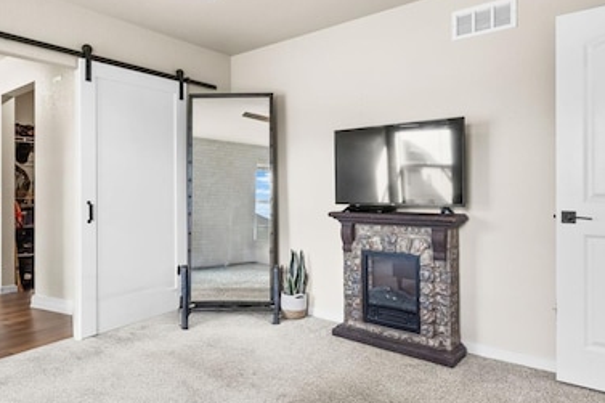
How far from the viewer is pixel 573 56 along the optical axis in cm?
263

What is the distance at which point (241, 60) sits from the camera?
4.75 metres

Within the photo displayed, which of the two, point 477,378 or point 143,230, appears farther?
point 143,230

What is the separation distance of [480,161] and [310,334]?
178 cm

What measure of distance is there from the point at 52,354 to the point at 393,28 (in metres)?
3.40

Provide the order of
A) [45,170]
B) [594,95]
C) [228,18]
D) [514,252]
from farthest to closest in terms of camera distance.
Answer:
[45,170], [228,18], [514,252], [594,95]

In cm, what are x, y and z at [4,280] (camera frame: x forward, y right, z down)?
(531, -331, 87)

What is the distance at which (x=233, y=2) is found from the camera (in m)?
3.44

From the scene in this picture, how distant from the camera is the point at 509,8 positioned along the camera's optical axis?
3.04 m

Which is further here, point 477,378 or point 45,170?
point 45,170

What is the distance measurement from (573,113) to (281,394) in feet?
7.37

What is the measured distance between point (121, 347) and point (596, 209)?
3.16 meters

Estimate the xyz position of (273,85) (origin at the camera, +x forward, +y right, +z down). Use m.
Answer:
(4.47, -0.27, -1.10)

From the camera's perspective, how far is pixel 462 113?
326cm

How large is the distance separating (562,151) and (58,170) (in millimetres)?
4244

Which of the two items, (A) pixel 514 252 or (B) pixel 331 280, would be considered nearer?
(A) pixel 514 252

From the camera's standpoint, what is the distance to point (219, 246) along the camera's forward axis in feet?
13.9

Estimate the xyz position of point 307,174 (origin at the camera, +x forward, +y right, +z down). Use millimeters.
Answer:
(4210, 42, -246)

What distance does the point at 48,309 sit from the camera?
457cm

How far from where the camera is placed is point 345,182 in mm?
3688

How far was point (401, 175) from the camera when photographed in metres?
3.37

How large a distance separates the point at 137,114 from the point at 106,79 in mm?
372

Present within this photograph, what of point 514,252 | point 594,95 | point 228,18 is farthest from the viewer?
point 228,18
